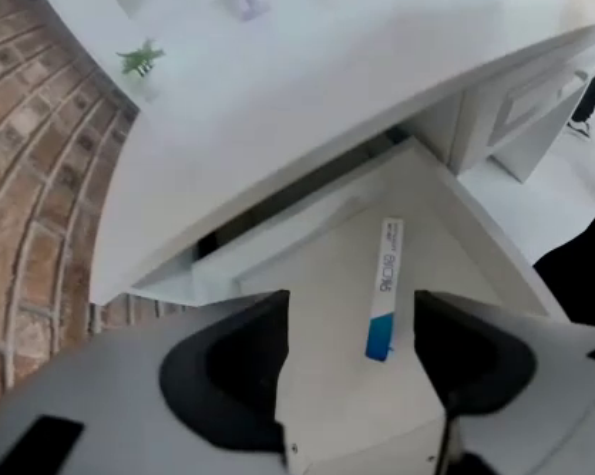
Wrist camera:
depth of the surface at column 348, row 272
28 centimetres

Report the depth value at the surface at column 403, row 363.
22 centimetres

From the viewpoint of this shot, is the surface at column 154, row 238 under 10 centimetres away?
no

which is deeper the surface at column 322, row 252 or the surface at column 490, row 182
the surface at column 490, row 182

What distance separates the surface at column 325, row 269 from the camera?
30 centimetres

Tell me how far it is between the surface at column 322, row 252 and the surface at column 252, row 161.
19 centimetres

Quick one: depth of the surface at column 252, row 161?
14 centimetres

